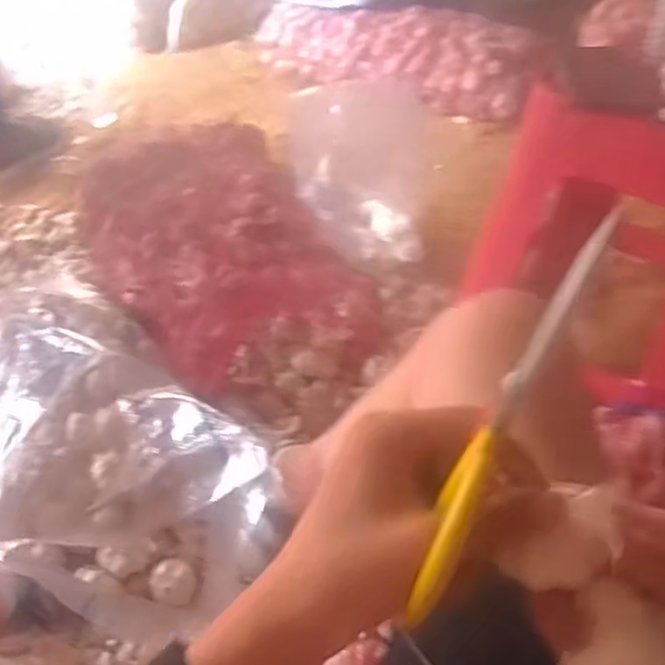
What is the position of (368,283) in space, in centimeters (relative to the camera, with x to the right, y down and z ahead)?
(6.1, -8.4, 118.0)

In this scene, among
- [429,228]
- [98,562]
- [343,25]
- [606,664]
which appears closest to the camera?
[606,664]

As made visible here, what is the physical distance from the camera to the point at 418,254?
131.6cm

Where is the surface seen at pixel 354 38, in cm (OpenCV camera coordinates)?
(5.8, -78.8, 188.8)

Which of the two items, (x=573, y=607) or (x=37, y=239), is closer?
(x=573, y=607)

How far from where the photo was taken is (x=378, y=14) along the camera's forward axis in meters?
1.899

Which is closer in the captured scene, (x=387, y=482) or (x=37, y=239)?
(x=387, y=482)

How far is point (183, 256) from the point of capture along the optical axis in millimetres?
1156

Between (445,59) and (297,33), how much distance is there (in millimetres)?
455

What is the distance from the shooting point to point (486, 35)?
1.806 metres

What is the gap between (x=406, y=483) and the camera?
0.299m

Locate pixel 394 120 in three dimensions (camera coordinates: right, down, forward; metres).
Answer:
(0.106, -0.368, 1.219)

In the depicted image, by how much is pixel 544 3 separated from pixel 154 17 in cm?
120.0

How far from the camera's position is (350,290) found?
1.157 m

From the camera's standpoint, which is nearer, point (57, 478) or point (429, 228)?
point (57, 478)

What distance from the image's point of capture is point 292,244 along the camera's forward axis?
1188mm

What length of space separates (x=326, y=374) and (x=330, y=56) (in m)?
1.174

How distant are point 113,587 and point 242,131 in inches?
37.15

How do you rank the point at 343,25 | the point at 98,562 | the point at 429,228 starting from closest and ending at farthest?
the point at 98,562 → the point at 429,228 → the point at 343,25

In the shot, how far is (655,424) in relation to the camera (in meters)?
0.830

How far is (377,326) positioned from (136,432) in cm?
46.2

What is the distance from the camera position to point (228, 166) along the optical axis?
1262 millimetres

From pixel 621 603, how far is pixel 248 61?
2.060 m
